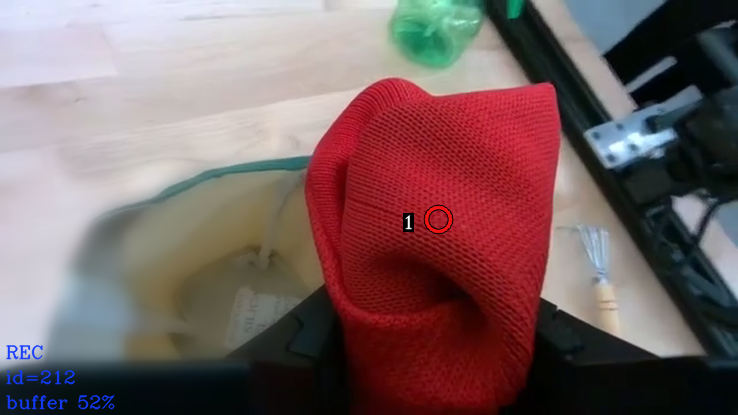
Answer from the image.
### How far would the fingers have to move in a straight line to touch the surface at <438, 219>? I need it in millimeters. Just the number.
47

